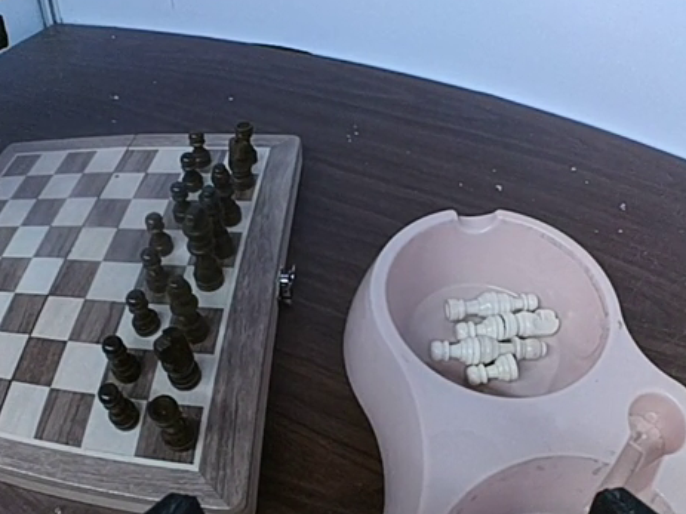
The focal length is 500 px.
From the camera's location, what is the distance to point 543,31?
0.465 m

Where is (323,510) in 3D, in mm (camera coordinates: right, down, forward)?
(-11, 122, 221)

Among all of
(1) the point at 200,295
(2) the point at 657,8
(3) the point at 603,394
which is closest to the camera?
(3) the point at 603,394

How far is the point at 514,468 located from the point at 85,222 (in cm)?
30.6

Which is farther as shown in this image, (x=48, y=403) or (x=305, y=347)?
(x=305, y=347)

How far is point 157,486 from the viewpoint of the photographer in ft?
0.666

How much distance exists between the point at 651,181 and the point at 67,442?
1.642ft

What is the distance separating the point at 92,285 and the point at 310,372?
14.4 cm

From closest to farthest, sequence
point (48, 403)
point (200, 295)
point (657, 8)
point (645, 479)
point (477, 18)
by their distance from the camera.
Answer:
point (645, 479), point (48, 403), point (200, 295), point (657, 8), point (477, 18)

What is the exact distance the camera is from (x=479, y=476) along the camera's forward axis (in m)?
0.183

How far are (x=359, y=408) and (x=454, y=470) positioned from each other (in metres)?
0.083

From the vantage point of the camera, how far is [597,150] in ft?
1.456

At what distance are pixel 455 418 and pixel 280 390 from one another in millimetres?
105

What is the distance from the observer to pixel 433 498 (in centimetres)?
17.7

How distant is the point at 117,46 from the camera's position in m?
0.611

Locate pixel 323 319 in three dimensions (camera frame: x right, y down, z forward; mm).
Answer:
(-12, 37, 302)

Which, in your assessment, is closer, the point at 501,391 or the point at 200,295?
the point at 501,391

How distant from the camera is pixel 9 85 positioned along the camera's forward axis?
551 mm

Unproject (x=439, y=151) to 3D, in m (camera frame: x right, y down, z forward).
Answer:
(0.083, -0.092, 0.427)

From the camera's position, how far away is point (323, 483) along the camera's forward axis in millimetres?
231

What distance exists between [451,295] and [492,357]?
5.2 centimetres

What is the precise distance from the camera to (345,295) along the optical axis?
1.033ft

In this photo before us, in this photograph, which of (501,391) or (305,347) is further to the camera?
(305,347)
